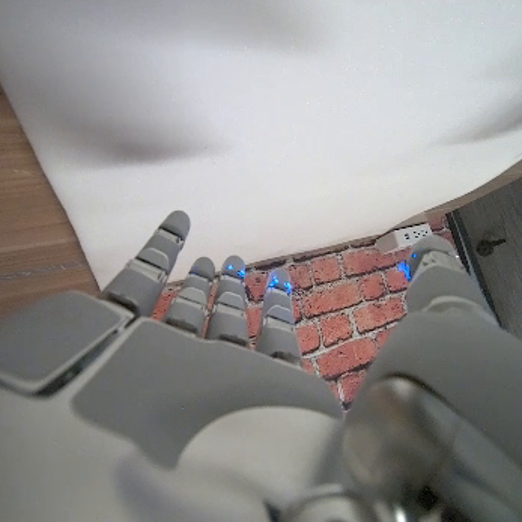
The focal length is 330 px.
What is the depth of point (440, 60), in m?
0.224
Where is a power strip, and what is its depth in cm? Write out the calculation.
Pixel: (399, 238)
Opposite edges: (376, 247), (430, 229)
Apparent size = sqrt((430 - 376)^2 + (247 - 229)^2) = 57 px
True size: about 15.9 cm
Distance from the camera = focal length * true size / apparent size = 330 * 15.9 / 57 = 92.1 cm
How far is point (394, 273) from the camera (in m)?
0.960
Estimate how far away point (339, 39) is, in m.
0.180
